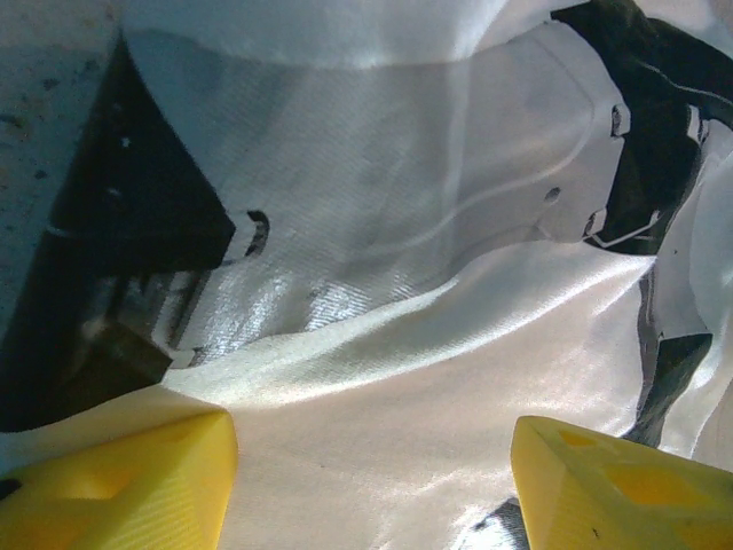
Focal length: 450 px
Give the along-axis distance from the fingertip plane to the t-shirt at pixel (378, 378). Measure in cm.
Approx. 1.0 cm.

